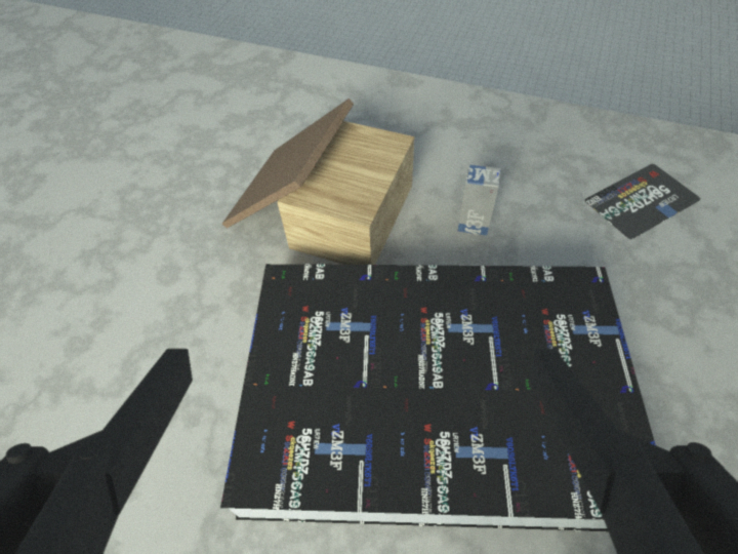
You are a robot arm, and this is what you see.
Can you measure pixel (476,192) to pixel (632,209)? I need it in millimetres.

153

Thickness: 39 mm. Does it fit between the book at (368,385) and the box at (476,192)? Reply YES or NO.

YES

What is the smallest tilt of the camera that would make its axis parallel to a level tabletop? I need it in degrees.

55

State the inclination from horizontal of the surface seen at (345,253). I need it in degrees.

90

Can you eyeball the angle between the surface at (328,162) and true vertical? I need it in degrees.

90

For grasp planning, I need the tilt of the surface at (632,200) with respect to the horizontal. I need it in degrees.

0

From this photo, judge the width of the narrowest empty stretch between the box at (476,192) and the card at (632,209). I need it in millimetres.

88

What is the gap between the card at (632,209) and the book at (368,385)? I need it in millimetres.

69

